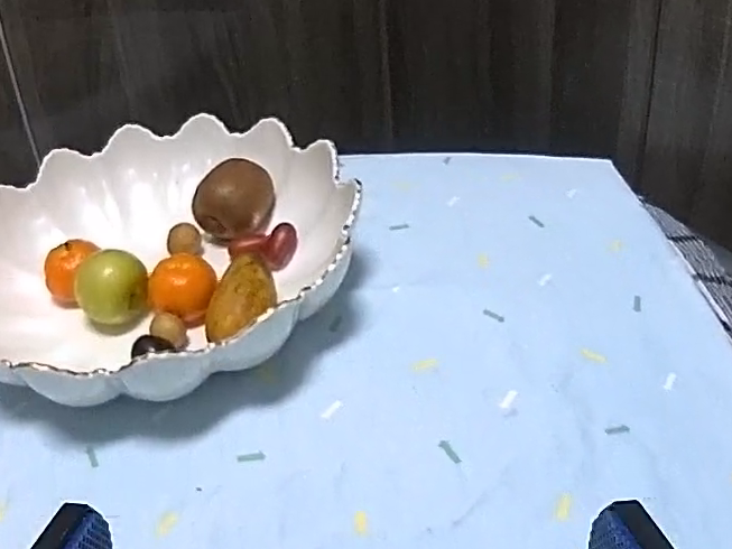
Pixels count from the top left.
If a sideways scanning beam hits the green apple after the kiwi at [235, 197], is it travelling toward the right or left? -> Left.
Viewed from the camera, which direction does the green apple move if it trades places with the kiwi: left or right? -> Right.
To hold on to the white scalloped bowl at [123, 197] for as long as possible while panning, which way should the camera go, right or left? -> Left.
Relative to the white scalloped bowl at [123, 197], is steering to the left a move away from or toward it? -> Toward.
